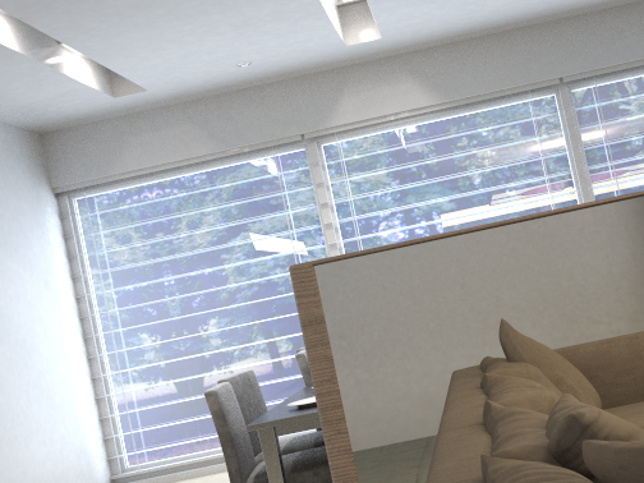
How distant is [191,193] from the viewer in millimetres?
7915

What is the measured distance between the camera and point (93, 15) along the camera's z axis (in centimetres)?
537

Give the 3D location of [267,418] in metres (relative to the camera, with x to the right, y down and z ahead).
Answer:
(-0.18, 0.58, 3.73)

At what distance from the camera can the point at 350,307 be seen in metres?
1.08

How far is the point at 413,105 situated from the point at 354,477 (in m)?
6.60

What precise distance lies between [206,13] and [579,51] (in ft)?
9.40

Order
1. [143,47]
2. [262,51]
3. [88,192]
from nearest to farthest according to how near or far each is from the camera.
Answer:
[143,47], [262,51], [88,192]

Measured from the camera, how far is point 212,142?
25.4 feet

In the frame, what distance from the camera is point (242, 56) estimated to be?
677 centimetres

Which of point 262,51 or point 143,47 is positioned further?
point 262,51

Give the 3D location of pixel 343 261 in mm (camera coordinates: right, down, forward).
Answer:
(21, 19, 1085)

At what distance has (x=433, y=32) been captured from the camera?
7116 millimetres

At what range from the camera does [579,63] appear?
24.3 feet

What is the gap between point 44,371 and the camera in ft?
23.3

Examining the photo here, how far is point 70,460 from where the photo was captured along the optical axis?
721 centimetres

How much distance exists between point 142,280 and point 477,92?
104 inches

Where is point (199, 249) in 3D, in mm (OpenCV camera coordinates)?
(-828, 56, 7804)

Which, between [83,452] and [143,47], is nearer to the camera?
[143,47]

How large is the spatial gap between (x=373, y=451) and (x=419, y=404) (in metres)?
0.06

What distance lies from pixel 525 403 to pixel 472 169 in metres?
6.68

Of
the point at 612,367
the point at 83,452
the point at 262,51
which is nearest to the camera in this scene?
the point at 612,367

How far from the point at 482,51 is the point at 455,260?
21.7ft
